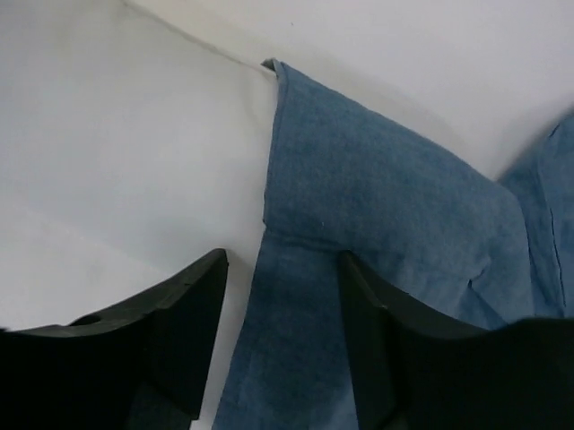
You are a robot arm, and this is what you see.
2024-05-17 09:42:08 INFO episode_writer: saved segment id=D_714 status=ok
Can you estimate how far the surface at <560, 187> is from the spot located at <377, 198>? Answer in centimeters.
19.7

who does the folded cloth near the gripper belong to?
i can't tell who owns the cloth from a photo.

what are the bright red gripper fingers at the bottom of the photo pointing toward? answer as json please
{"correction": "the gripper fingers are black, not bright red", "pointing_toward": "the cloth"}

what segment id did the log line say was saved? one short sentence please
the saved segment id was D_714.

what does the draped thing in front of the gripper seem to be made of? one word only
fabric

